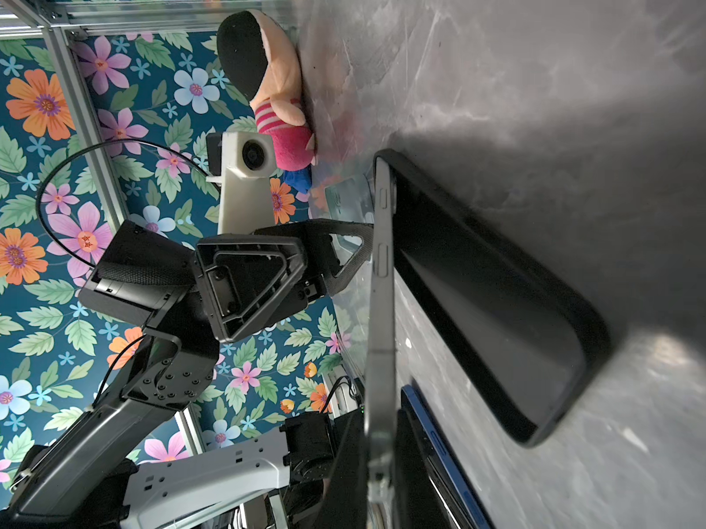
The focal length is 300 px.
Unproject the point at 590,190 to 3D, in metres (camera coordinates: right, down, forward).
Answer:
(0.062, -0.018, 0.072)

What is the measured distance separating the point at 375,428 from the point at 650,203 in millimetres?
81

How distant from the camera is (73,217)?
0.659 metres

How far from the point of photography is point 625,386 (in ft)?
0.254

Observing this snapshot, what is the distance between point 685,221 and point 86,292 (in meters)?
0.339

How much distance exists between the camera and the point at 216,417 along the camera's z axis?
788mm

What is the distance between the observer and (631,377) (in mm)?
75

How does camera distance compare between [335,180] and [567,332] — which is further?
[335,180]

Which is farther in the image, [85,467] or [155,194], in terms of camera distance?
[155,194]

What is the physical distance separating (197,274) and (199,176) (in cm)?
58.0

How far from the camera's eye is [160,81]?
658 millimetres

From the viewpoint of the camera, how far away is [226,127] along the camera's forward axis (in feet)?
2.298

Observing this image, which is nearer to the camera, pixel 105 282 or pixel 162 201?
pixel 105 282

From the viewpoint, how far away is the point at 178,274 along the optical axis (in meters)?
0.264

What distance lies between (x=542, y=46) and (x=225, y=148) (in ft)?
0.692

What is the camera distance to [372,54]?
17.7cm

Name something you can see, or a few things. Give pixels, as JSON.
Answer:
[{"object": "black phone case", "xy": [484, 298]}]

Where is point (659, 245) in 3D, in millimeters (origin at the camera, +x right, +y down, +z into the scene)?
(69, -4, 61)
